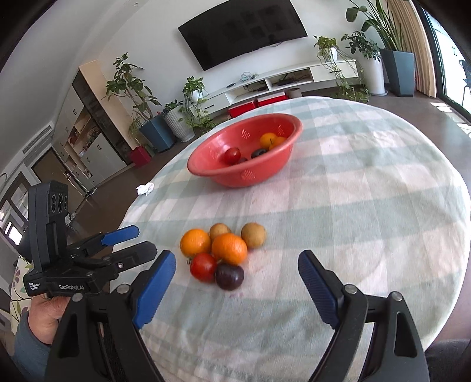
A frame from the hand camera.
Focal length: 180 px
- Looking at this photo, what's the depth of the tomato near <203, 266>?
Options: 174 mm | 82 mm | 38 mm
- 174 mm
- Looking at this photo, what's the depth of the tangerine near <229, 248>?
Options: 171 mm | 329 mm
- 171 mm
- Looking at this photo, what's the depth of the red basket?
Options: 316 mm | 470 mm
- 316 mm
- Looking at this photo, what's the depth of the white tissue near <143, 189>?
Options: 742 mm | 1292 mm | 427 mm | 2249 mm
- 427 mm
